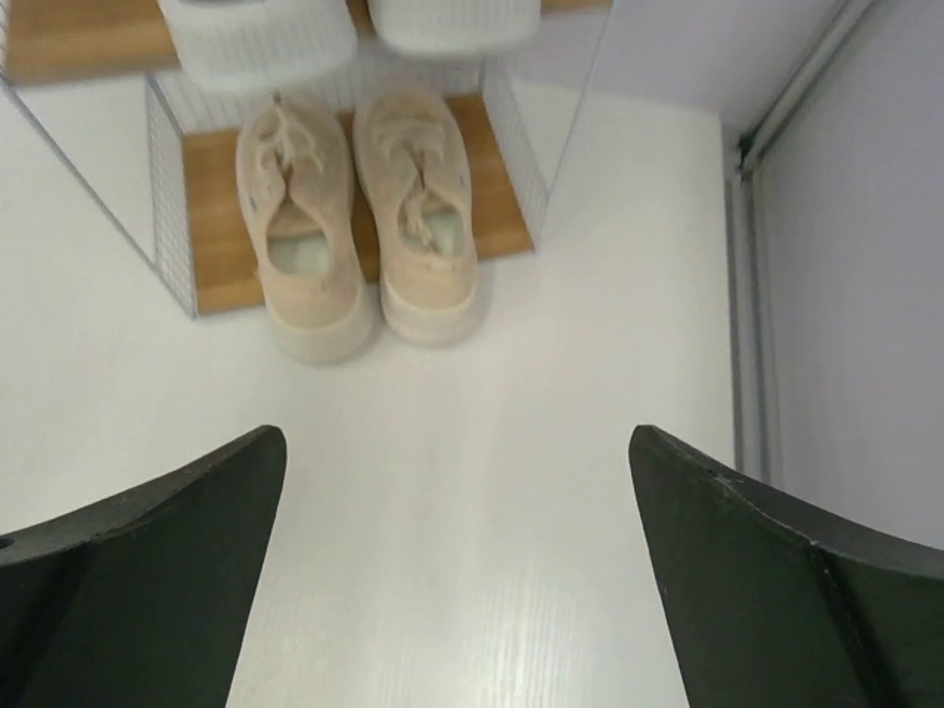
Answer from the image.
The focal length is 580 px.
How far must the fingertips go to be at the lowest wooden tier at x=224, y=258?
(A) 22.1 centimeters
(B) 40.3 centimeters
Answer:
(B) 40.3 centimeters
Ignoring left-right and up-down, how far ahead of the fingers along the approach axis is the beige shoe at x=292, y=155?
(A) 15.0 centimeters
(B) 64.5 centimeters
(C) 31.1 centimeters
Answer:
(C) 31.1 centimeters
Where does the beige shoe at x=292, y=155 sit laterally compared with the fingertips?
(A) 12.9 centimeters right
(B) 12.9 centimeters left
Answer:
(B) 12.9 centimeters left
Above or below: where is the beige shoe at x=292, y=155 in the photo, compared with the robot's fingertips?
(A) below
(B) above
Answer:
(B) above
